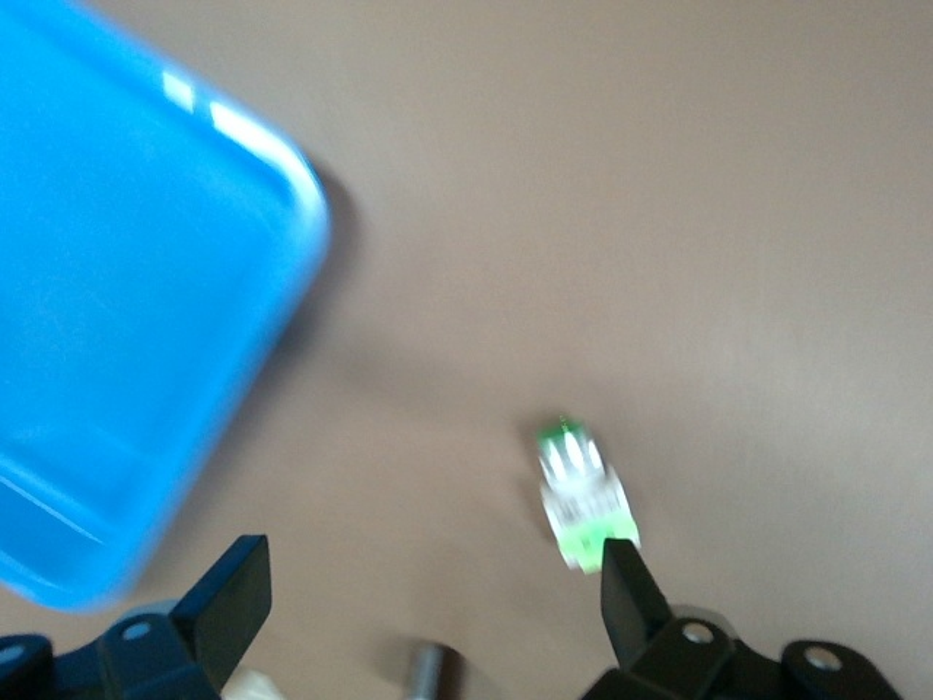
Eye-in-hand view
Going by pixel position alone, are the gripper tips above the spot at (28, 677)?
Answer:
yes
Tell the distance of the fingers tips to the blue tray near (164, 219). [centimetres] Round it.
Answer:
23 centimetres
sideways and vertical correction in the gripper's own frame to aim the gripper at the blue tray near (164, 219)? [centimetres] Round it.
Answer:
15 centimetres left, 12 centimetres up
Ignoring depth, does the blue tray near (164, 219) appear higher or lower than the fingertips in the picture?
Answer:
higher
